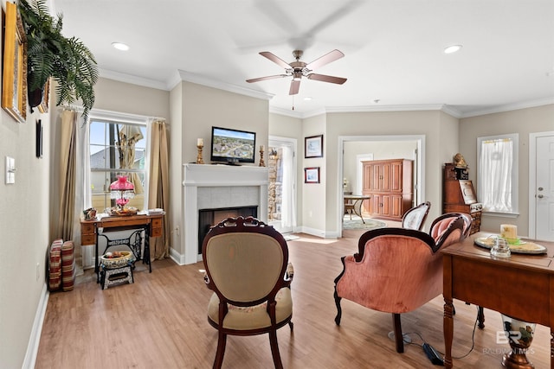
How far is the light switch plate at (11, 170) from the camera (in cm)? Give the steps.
Edge pixels: (10, 157), (10, 184)
Actual size ~ 13.4 cm
Apparent size = 184 - 157 = 27 px
Focal length ~ 270 px
Depth = focal length * actual size / apparent size = 270 * 13.4 / 27 = 134.0 cm
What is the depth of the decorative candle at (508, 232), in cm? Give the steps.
Edge pixels: (500, 231), (517, 231)
Actual size ~ 11.7 cm
Apparent size = 517 - 500 = 17 px
Depth = focal length * actual size / apparent size = 270 * 11.7 / 17 = 185.8 cm
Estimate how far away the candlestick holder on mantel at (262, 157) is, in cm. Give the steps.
Edge pixels: (262, 145), (262, 166)
Actual size ~ 38.3 cm
Apparent size = 166 - 145 = 21 px
Depth = focal length * actual size / apparent size = 270 * 38.3 / 21 = 492.4 cm
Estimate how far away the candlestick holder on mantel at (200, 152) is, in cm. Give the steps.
Edge pixels: (200, 137), (200, 164)
Actual size ~ 39.1 cm
Apparent size = 164 - 137 = 27 px
Depth = focal length * actual size / apparent size = 270 * 39.1 / 27 = 391.0 cm
